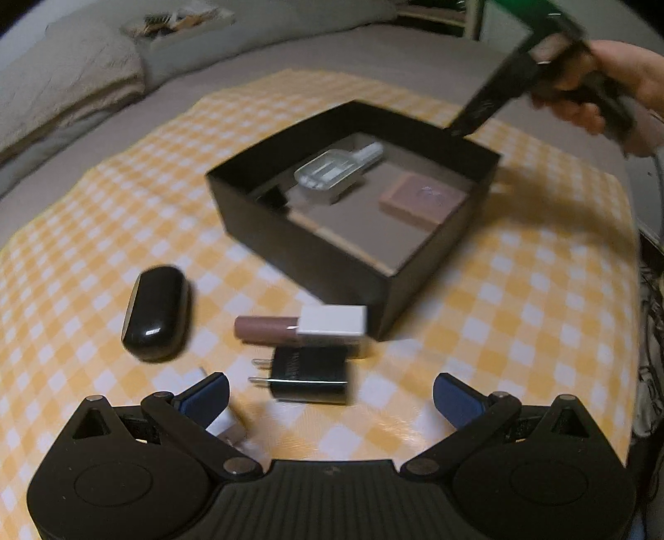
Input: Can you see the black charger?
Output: yep
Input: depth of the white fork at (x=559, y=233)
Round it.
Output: white fork not visible
